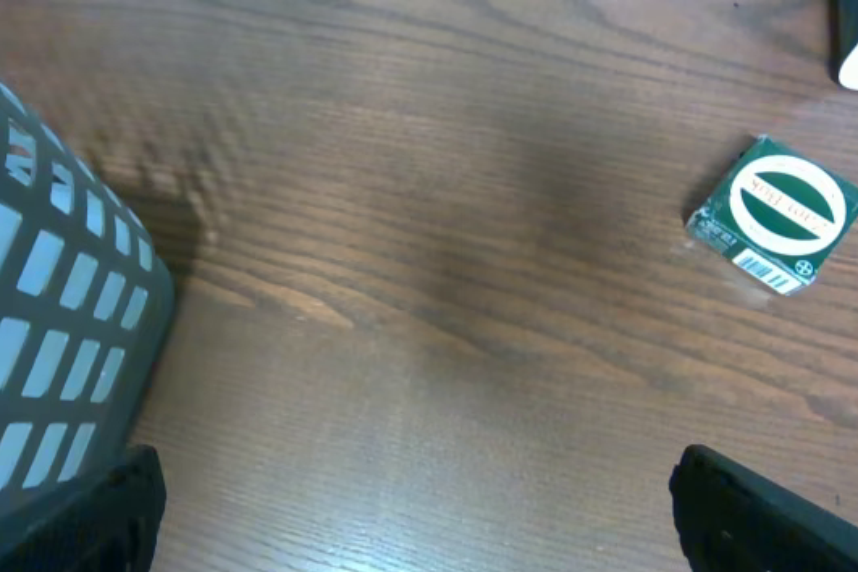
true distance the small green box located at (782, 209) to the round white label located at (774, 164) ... 27 mm
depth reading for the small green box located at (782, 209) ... 273 mm
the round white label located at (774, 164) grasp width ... 55 mm
